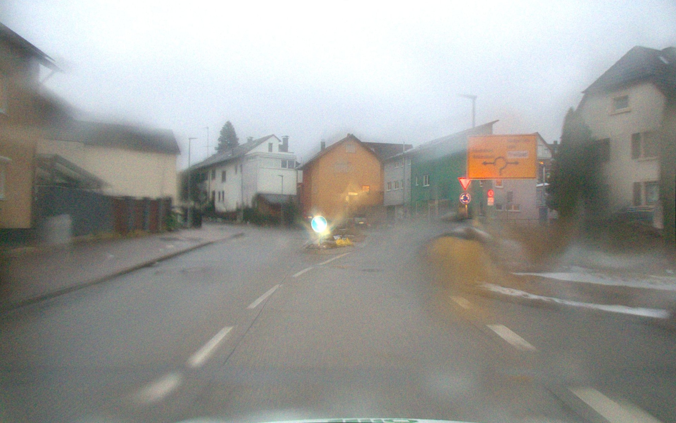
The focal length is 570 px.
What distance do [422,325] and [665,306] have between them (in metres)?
4.08

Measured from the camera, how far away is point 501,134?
704 inches

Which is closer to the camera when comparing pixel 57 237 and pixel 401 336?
pixel 401 336

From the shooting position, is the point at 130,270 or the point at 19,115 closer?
the point at 130,270

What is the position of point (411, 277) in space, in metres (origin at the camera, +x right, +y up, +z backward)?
(1.66, -1.62, -13.92)

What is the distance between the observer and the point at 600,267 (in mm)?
13080

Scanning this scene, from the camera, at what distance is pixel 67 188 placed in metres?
19.9

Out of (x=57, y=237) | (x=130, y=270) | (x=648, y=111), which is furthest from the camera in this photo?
(x=648, y=111)

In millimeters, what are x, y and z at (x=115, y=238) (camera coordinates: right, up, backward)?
(-10100, -1290, -25153)

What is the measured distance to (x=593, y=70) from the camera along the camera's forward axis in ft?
49.3

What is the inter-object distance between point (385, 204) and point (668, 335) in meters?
65.5

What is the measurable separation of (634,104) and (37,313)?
1278 inches

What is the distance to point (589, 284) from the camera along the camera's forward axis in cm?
990

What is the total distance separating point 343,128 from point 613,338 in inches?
608

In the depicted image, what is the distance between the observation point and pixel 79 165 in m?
36.8

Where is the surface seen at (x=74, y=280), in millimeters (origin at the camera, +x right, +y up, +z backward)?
(-5777, -1485, -12222)

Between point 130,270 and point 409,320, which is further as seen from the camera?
point 130,270

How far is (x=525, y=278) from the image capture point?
11.2 meters

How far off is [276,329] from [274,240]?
14104 millimetres

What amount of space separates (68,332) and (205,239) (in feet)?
73.8

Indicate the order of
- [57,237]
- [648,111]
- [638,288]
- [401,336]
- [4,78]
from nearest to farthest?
[401,336] < [638,288] < [4,78] < [57,237] < [648,111]

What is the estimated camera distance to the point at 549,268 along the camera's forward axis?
42.8 feet

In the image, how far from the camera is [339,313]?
8.89m
